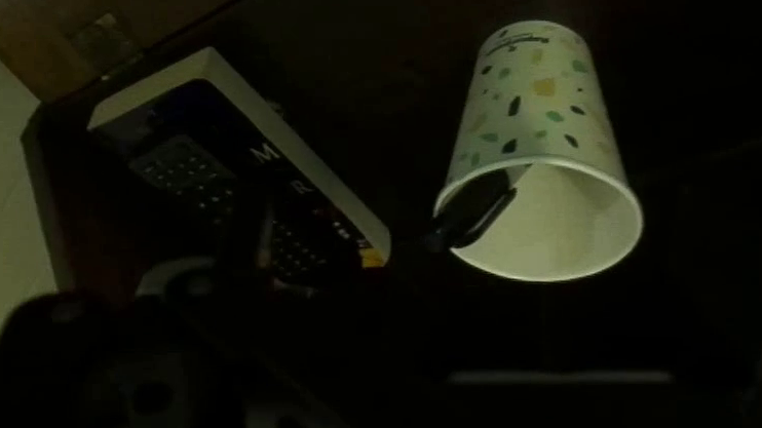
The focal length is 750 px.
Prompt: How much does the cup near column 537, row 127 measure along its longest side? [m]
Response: Roughly 0.124 m

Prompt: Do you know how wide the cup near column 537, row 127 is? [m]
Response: Roughly 0.080 m

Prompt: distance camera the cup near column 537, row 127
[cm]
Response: Roughly 32.6 cm

